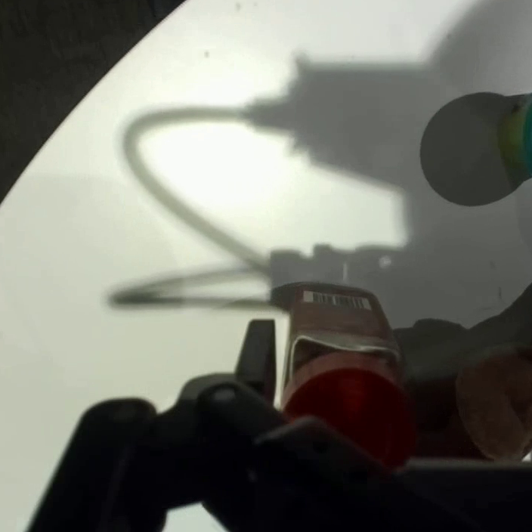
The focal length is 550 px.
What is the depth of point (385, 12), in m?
0.250
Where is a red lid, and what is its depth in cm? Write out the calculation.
Location: (344, 389)
Opposite edges: (299, 369), (415, 428)
Span in pixels = √((415 − 299)² + (428 − 369)²) = 130 px
True span ≈ 4.2 cm
Distance from the camera = focal length × true span / span in pixels = 550 × 4.2 / 130 = 17.8 cm
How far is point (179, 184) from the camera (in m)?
0.266
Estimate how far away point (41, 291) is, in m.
0.277
